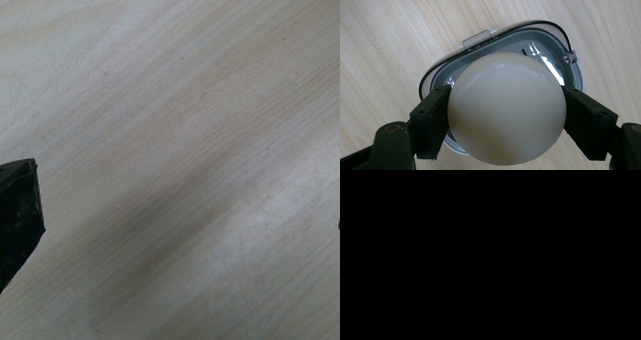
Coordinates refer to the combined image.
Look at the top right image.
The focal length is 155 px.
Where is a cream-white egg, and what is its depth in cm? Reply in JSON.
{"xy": [507, 106], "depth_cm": 7.7}
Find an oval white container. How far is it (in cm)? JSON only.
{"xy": [553, 37], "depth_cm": 14.6}
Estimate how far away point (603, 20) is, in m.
0.158
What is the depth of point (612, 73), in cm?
17.2
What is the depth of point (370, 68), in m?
0.169
